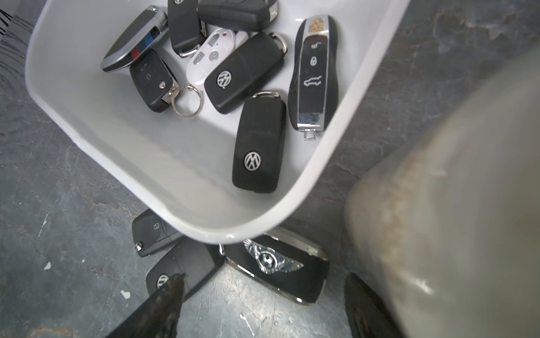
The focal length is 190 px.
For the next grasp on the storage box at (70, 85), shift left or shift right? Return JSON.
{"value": "left"}
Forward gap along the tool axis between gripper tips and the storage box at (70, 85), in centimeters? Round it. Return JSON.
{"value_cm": 11}
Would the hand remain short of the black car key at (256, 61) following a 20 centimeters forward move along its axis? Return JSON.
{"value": false}
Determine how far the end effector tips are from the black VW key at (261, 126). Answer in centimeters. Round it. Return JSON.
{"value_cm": 9}
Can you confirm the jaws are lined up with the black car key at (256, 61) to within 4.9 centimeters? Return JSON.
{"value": false}
